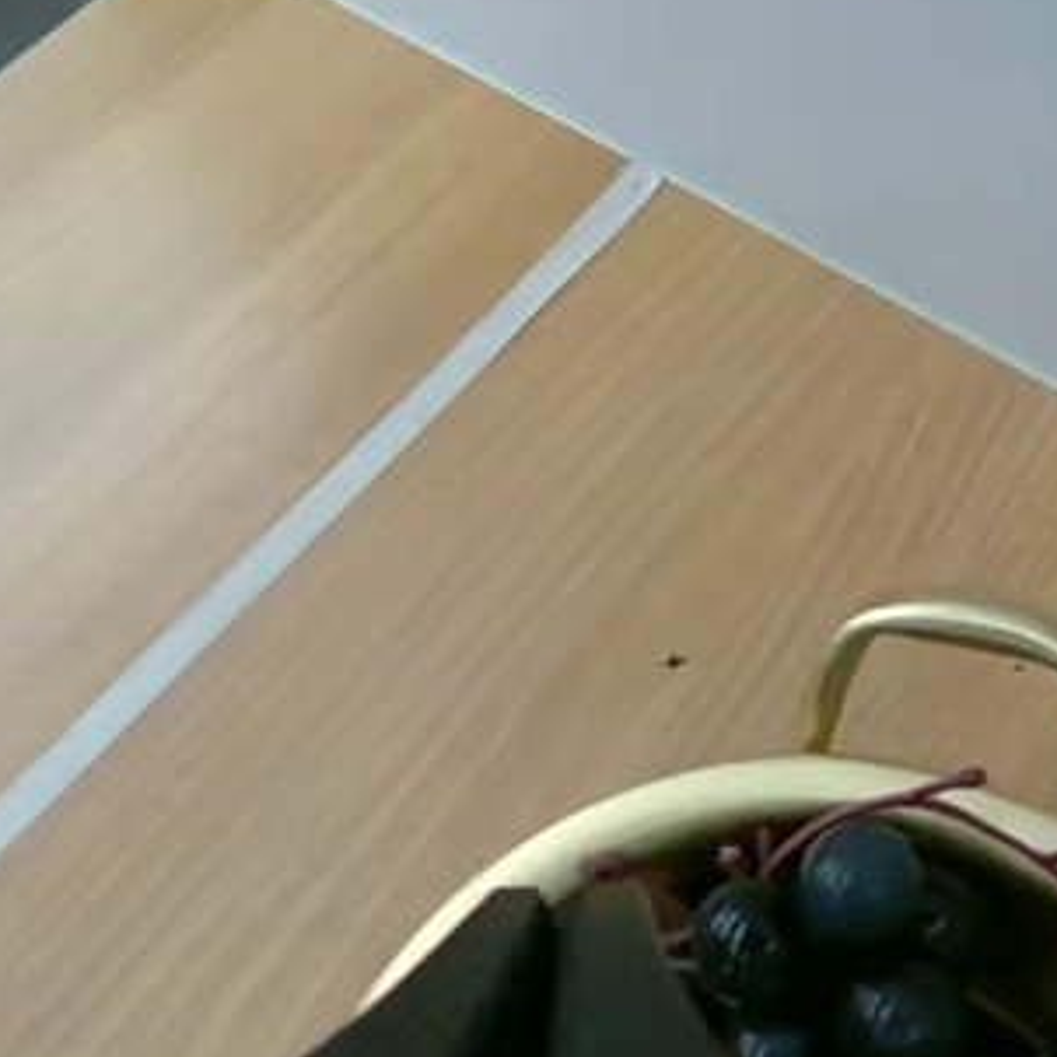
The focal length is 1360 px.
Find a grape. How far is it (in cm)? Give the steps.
Pixel: (859, 894)
Edges: (799, 883), (922, 883)
Apparent size = 922 − 799 = 123 px
Physical size ≈ 1.9 cm
Distance from the camera = focal length × physical size ÷ apparent size = 1360 × 1.9 ÷ 123 = 21.0 cm
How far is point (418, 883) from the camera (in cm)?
30.4
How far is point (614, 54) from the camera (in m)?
0.364
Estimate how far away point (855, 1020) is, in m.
0.208
